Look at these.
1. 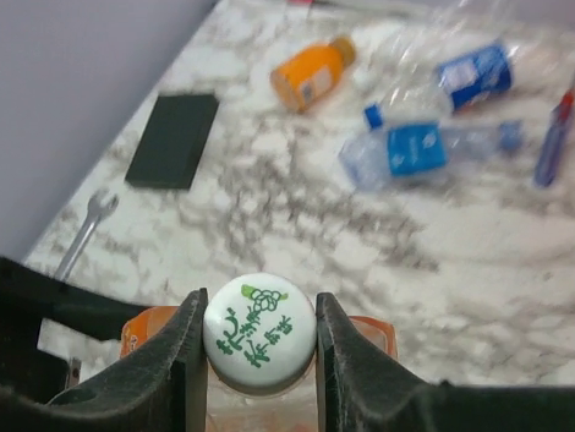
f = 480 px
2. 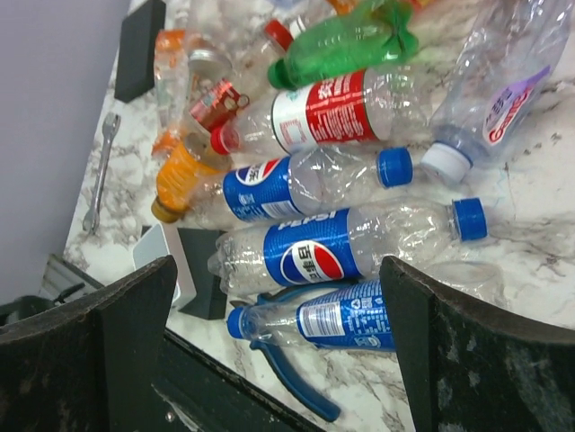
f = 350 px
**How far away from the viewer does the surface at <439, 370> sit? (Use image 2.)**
3.5 in

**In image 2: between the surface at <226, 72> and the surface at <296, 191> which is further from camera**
the surface at <226, 72>

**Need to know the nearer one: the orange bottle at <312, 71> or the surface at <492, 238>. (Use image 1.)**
the surface at <492, 238>

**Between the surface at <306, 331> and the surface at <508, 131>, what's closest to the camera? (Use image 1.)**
the surface at <306, 331>

